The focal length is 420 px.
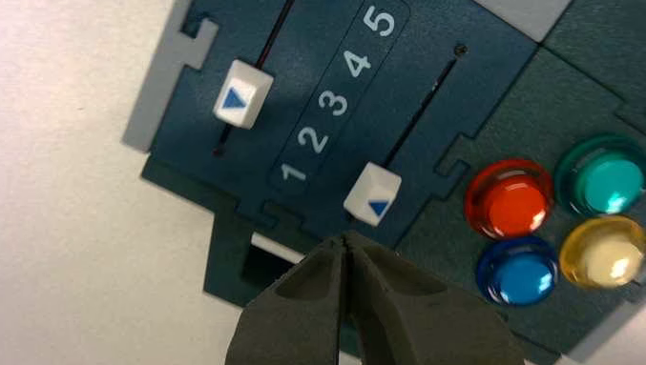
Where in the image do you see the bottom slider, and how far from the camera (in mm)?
(372,192), 141 mm

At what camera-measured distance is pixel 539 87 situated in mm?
141

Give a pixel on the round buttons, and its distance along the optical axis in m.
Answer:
(510, 200), 0.150 m

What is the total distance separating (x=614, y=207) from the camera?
15.0 centimetres

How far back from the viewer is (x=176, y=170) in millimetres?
152

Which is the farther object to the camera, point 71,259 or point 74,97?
point 71,259

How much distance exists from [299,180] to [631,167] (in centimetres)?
11.7

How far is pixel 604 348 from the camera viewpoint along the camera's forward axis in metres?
0.305

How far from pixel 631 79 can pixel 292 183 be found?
0.402 feet

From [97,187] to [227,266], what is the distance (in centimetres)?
13.3

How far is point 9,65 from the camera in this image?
222 millimetres

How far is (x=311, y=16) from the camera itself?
13.2cm

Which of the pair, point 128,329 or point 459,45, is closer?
point 459,45

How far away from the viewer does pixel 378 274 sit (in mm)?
98

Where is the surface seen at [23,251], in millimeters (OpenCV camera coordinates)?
(-200, 46, 270)

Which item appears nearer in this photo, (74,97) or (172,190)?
(172,190)

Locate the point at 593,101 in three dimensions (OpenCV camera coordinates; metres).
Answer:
(0.094, -0.028, 0.143)

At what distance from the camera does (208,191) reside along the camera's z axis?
156 mm

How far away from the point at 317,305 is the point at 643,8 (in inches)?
5.51
